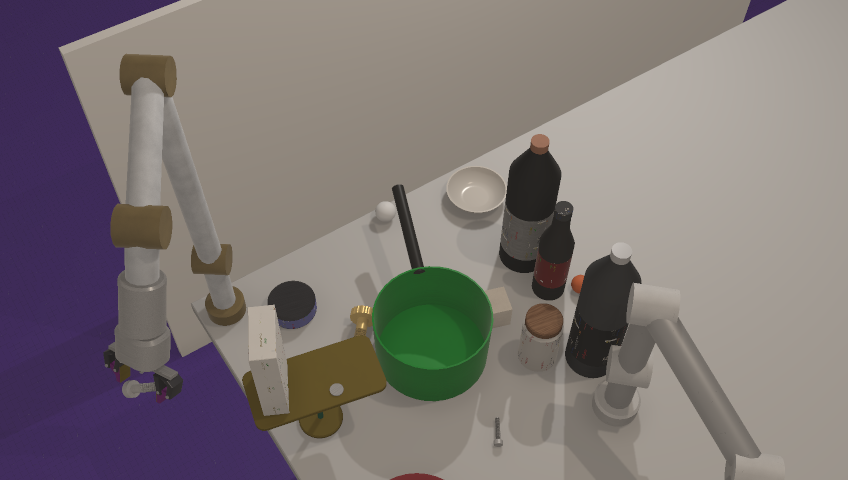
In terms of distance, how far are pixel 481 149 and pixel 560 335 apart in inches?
39.52

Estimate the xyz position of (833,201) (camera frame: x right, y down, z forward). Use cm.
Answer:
(80.5, -7.6, 185.0)

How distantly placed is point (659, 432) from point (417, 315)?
18.02 inches

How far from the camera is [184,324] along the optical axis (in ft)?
7.353

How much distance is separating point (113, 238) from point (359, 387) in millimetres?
501

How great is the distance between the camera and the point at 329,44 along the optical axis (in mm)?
1873

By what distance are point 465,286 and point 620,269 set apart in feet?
1.025

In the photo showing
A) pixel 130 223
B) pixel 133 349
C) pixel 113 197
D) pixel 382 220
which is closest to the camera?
pixel 130 223

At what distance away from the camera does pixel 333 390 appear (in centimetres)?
144.3

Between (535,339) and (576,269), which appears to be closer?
(535,339)

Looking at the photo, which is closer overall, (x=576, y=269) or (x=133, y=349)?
(x=133, y=349)

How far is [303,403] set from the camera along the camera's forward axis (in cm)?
143.2

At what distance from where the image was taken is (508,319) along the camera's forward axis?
1658 mm

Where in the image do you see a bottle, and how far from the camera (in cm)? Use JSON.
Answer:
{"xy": [554, 255], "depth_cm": 159.5}

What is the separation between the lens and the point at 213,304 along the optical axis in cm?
165.2

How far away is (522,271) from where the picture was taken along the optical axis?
5.698 feet

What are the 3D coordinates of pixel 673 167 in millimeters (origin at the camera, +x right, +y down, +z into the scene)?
(504, -146, 1899)

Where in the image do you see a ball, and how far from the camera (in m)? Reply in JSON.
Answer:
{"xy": [385, 211], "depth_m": 1.779}

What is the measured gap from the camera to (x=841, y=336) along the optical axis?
1.665 meters
